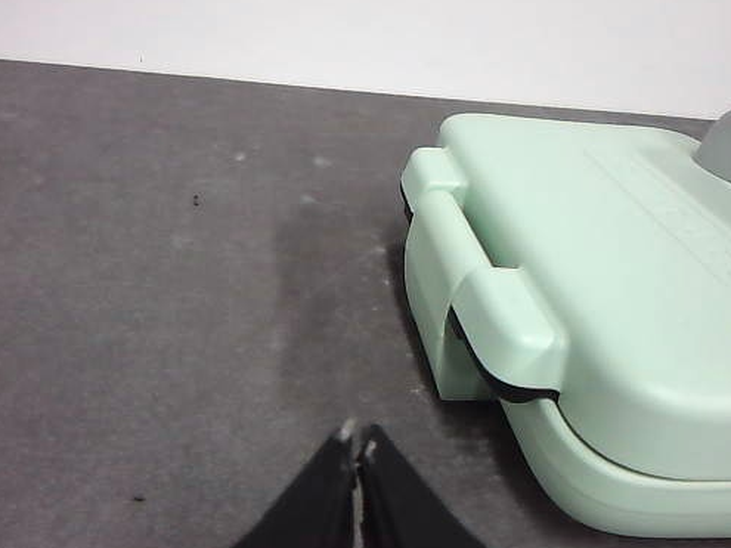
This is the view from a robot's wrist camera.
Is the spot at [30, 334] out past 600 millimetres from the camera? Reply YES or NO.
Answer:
NO
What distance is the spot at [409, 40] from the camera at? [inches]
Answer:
27.3
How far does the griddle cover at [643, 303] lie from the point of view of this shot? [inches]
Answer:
9.4
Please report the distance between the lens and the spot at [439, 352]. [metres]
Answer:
0.293
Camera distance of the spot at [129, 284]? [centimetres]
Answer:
35.8
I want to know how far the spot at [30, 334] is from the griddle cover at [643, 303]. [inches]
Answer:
10.5
